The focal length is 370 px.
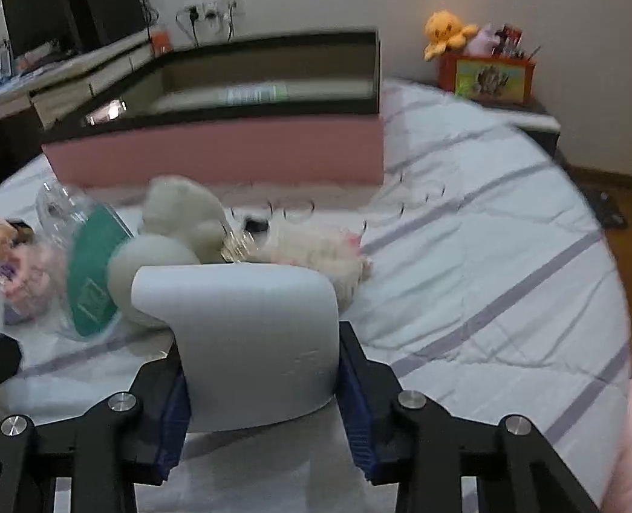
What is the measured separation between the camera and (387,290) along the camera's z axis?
159mm

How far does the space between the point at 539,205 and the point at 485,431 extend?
166 millimetres

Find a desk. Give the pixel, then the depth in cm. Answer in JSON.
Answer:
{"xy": [47, 78], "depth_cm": 86.3}

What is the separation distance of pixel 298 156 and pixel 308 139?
1.3 centimetres

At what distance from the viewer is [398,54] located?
46.75 inches

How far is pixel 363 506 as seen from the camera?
0.10m

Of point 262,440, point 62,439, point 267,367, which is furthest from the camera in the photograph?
point 262,440

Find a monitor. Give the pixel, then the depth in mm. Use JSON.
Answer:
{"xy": [35, 6], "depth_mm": 982}

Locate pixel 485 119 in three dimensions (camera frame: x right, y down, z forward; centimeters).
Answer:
(14.5, -11.0, 27.5)

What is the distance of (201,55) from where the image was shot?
382mm

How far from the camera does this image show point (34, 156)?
1817 millimetres

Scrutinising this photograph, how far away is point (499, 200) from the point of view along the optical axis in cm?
19.7

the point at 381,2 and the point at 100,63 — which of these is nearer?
the point at 100,63

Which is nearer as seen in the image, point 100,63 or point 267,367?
point 267,367

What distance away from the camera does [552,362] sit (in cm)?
12.2

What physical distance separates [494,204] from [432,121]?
0.11 m

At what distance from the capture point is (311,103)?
19.3 centimetres

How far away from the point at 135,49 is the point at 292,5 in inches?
23.33

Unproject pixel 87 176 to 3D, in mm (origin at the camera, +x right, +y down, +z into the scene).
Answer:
(-180, -63, 252)
